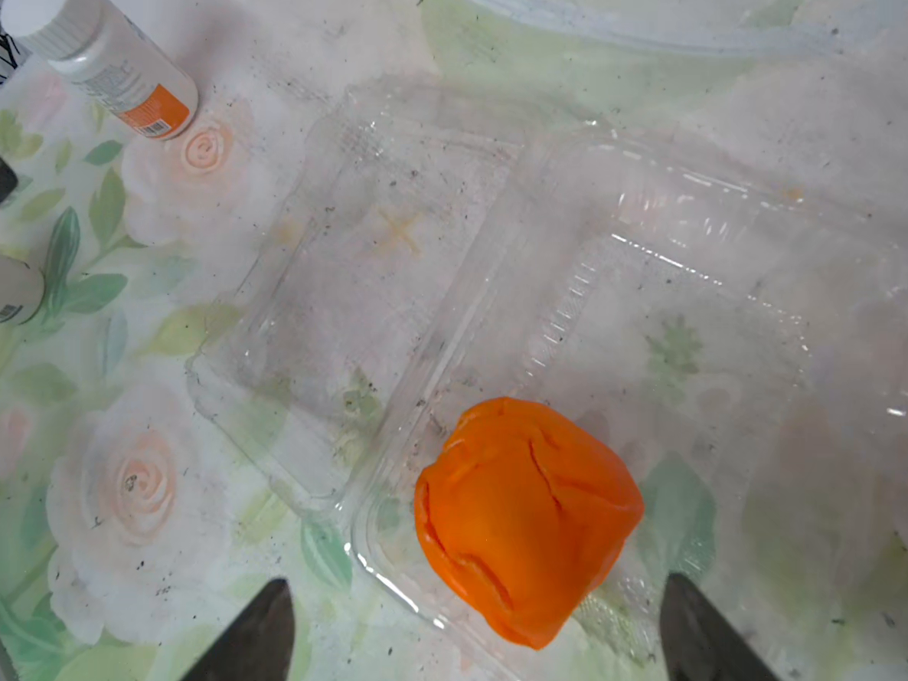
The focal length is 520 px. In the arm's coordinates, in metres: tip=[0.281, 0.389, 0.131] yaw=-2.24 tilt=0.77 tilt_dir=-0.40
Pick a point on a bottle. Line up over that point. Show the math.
Bottle: at (60, 18)
Going straight down, the gripper lands at: (524, 549)
Gap right in the image ~ -0.203 m
Gap up in the image ~ 0.199 m
Image right, in the arm's axes = (cos(yaw), sin(yaw)) = (cos(-2.24), sin(-2.24)) = (-0.620, -0.784)
Image up, in the arm's axes = (-sin(yaw), cos(yaw)) = (0.784, -0.620)
Move = gap right * image right + gap up * image up = -0.203 * (-0.620, -0.784) + 0.199 * (0.784, -0.620) = (0.282, 0.036) m
Target = tip + move = (0.281, 0.389) + (0.282, 0.036) = (0.563, 0.425) m
Distance to move = sqrt(0.282**2 + 0.036**2) = 0.284 m
Lined up before the move (within 0.02 m)? 0.284 >= 0.02, so no
